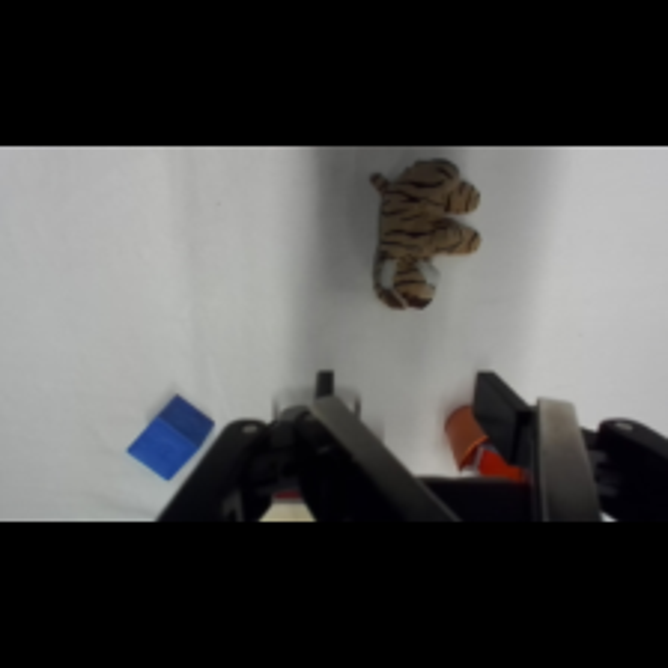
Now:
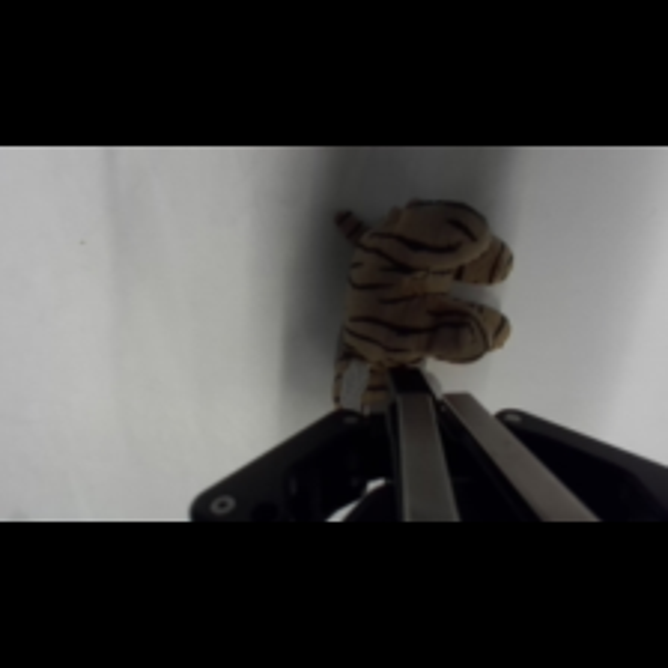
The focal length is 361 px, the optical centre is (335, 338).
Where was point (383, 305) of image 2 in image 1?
[403, 222]
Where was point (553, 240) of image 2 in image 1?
[504, 183]
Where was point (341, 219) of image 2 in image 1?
[374, 178]
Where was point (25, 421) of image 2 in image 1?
[181, 321]
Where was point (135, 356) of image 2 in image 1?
[250, 274]
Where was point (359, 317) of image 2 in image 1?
[389, 231]
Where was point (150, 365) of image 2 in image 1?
[259, 279]
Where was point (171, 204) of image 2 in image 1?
[272, 176]
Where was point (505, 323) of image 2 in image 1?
[477, 235]
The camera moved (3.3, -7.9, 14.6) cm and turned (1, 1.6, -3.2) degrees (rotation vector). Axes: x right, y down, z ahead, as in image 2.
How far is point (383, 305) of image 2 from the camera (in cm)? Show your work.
Same point in image 1: (403, 222)
Lens distortion: small
Without the rotation = (403, 222) rotated by (-1, -1.6, 3.2) degrees = (398, 233)
Shift in y = 233 - 305 = -72 px
Pixels from centre = 233 - 338 = -105 px
Depth = (focal length · move down - pixels from centre · move ahead) / shift = (361 · (-7.9) - (-105) · 14.6) / (-72) = (-2851.9 - (-1533)) / (-72) = -1318.9 / (-72) = 18.3 cm
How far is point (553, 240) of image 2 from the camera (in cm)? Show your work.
Same point in image 1: (504, 183)
Lens distortion: small
Without the rotation = (504, 183) rotated by (-1, -1.6, 3.2) degrees = (499, 201)
Shift in x = 499 - 553 = -54 px
Pixels from centre = 499 - 335 = 164 px
Depth = (focal length · move right - pixels from centre · move ahead) / shift = (361 · 3.3 - 164 · 14.6) / (-54) = (1191.3 - 2394.4) / (-54) = -1203.1 / (-54) = 22.3 cm
